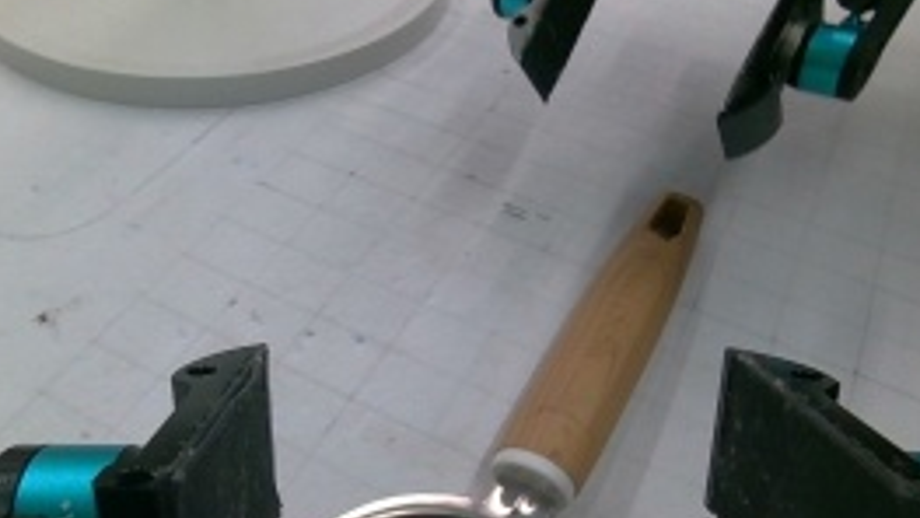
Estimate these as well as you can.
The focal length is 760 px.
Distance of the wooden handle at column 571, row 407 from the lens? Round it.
0.18 m
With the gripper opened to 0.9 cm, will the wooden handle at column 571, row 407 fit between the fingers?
No
